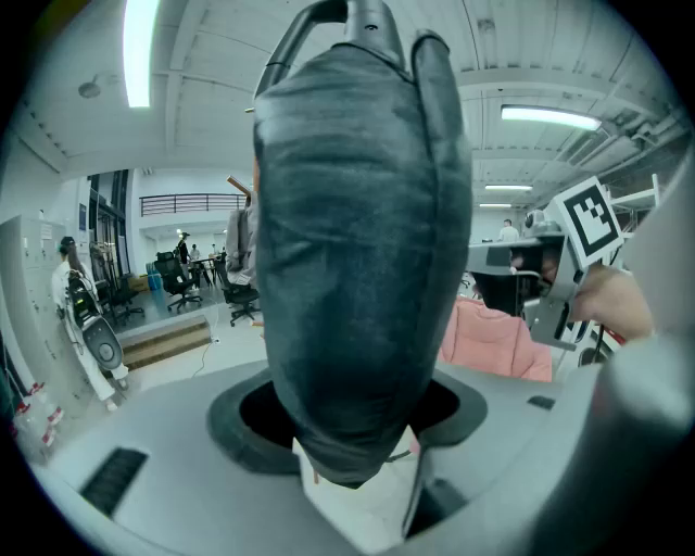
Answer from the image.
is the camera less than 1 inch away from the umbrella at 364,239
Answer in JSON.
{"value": false}
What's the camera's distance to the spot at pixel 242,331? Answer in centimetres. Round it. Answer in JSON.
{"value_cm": 184}
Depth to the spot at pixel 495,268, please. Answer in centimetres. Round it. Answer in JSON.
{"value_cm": 11}
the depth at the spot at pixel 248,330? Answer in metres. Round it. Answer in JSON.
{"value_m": 1.88}
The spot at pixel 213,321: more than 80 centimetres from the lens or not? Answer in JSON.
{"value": true}
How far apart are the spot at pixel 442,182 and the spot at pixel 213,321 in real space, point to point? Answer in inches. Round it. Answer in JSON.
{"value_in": 111}
